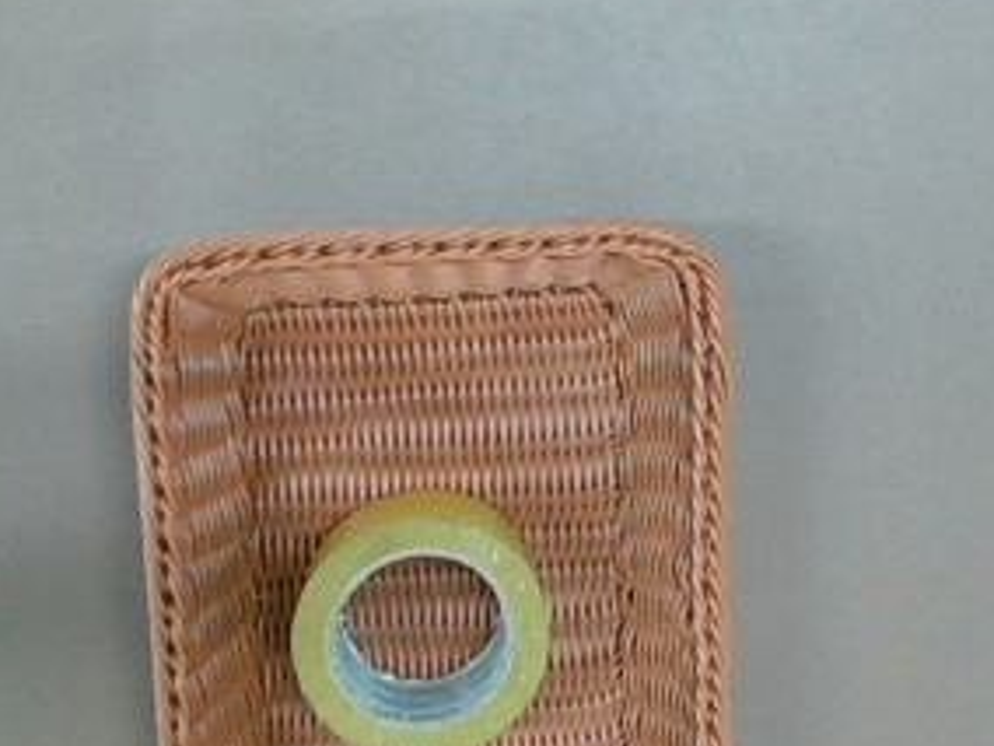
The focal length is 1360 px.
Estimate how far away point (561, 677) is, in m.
0.633
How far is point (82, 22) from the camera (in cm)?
57.7
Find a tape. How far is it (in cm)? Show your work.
Position in the image: (323, 688)
Edge pixels: (292, 626), (551, 626)
Span in the image = 551 − 292 = 259 px
Physical span ≈ 11.1 cm
Depth = focal length × physical span / span in the image = 1360 × 11.1 / 259 = 58.3 cm
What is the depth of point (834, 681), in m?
0.642
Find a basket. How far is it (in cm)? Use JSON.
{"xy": [180, 555], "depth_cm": 56.5}
